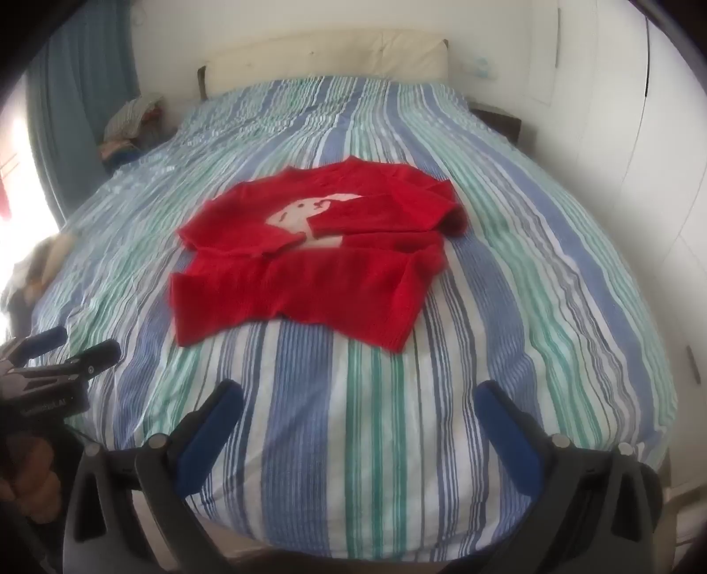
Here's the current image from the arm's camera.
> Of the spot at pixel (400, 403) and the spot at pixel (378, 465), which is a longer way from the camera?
The spot at pixel (400, 403).
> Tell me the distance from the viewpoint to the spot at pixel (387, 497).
17.6 centimeters.
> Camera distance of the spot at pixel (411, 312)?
25.8 centimeters.
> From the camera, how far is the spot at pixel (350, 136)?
65.2 centimeters.
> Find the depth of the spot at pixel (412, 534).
15.6 centimeters.
